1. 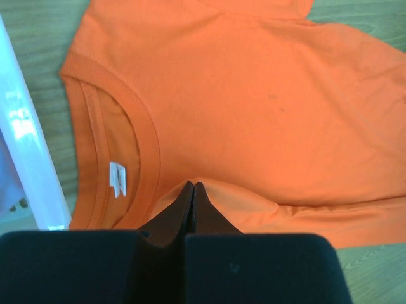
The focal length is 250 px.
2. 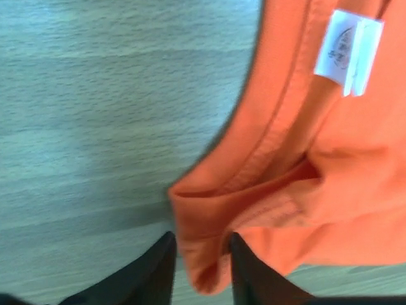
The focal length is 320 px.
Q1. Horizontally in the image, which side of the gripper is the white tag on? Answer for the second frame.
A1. right

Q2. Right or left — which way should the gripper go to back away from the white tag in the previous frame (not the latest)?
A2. right

